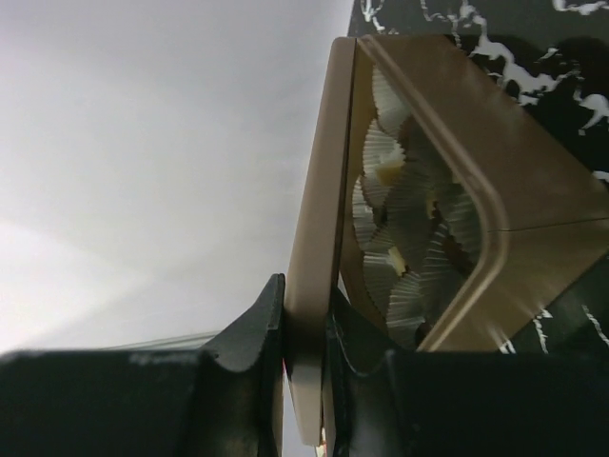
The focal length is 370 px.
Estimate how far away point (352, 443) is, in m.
0.07
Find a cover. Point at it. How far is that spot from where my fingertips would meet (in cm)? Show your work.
Where the fingertips would meet: at (303, 281), depth ~ 14.9 cm
Cover: at (307, 237), depth ~ 12.0 cm
Forward = object depth - fingertip depth = 12.0 - 14.9 = -2.9 cm
Right of the fingertips ~ 0.2 cm
Down from the fingertips ~ -1.8 cm
Distance = sqrt(forward**2 + right**2 + down**2) = sqrt((-2.9)**2 + 0.2**2 + (-1.8)**2) = 3.4 cm
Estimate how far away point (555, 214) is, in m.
0.13
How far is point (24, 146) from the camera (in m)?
0.48
